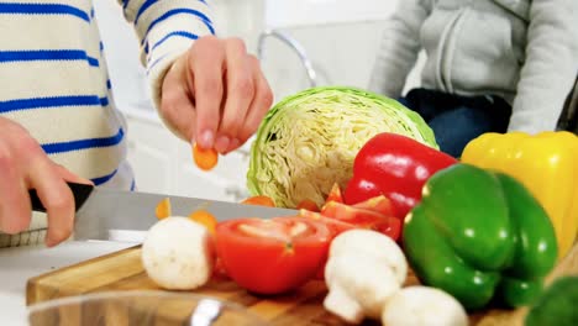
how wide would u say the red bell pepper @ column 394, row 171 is approx. 89mm
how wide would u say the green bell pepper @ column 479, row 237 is approx. 84mm
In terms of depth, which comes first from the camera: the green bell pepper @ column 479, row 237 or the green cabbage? the green bell pepper
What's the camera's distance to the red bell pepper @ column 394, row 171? approx. 732mm
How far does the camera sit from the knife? approx. 738mm
